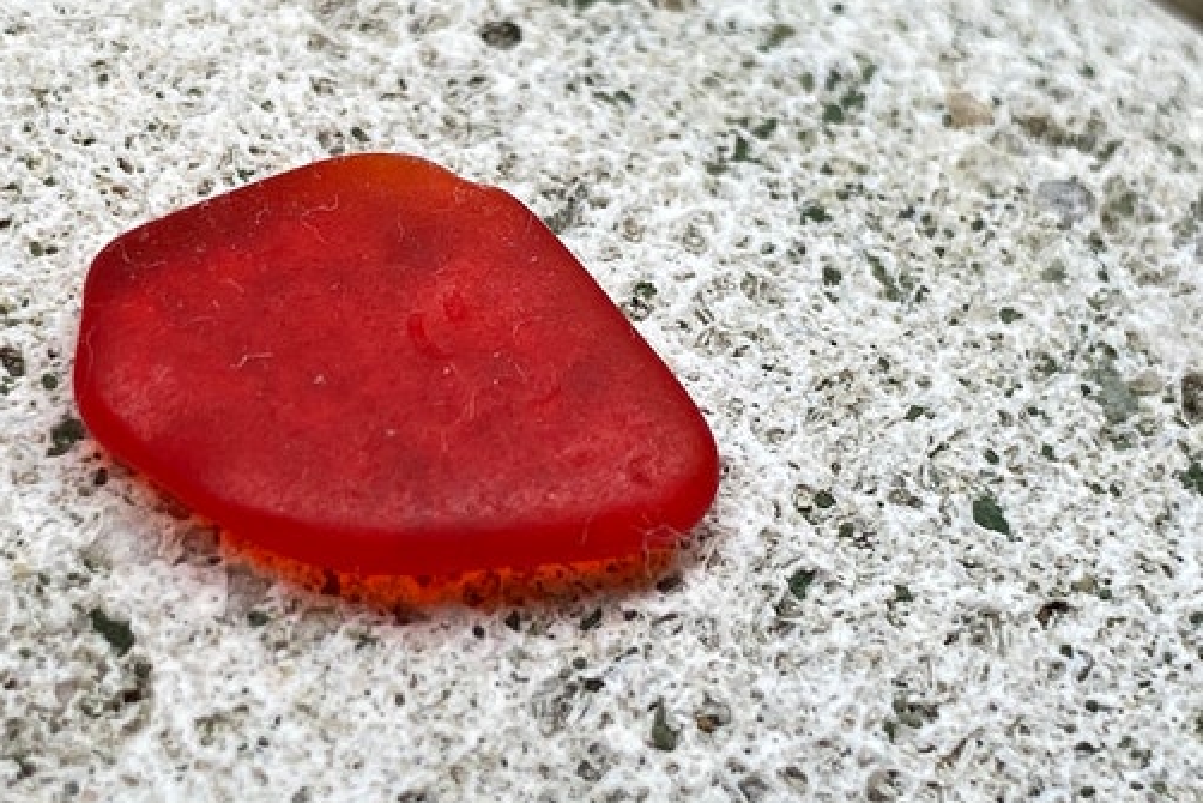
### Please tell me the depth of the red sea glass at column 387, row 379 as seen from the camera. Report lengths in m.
0.071 m

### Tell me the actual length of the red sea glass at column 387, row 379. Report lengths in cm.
1.7 cm

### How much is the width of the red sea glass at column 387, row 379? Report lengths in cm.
1.1 cm

